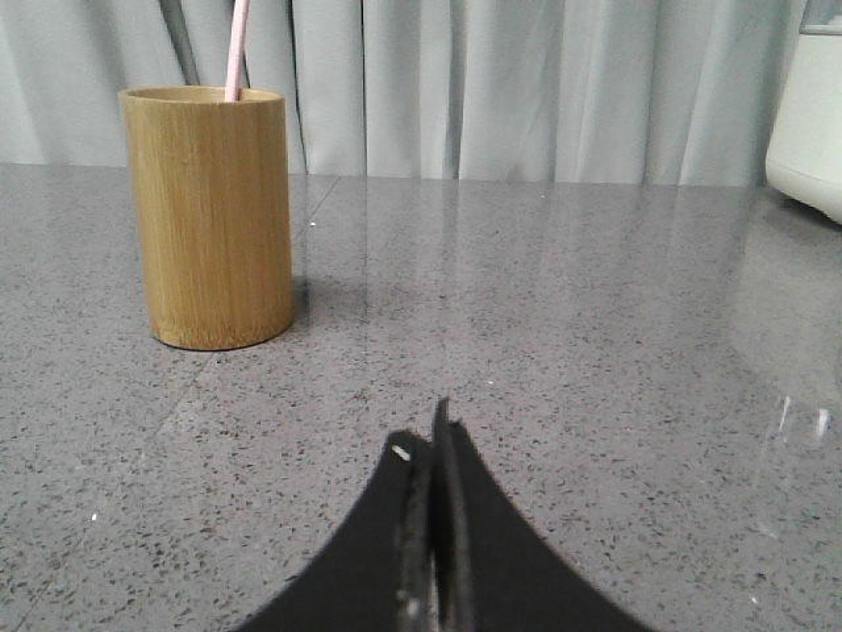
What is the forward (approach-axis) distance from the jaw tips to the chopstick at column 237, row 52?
That'd be 286 millimeters.
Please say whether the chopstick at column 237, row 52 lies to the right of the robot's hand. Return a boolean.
False
